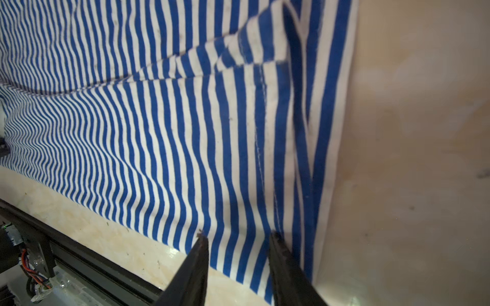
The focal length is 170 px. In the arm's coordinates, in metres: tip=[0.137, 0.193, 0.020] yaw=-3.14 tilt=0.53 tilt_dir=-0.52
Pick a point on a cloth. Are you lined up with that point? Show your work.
Cloth: at (174, 106)
Going straight down, the gripper lands at: (244, 231)
Gap right in the picture ≈ -0.044 m
Gap up in the picture ≈ 0.069 m
Picture right, in the arm's axes = (cos(yaw), sin(yaw)) = (cos(-3.14), sin(-3.14)) = (-1.000, -0.002)
Picture up, in the arm's axes = (-sin(yaw), cos(yaw)) = (0.002, -1.000)
Move = gap right × picture right + gap up × picture up = -0.044 × (-1.000, -0.002) + 0.069 × (0.002, -1.000) = (0.044, -0.069) m
Goal = tip + move = (0.137, 0.193) + (0.044, -0.069) = (0.181, 0.124) m
Distance to move = √(0.044² + (-0.069)²) = 0.082 m
Lined up (within 0.02 m)? 0.082 ≥ 0.02, so no
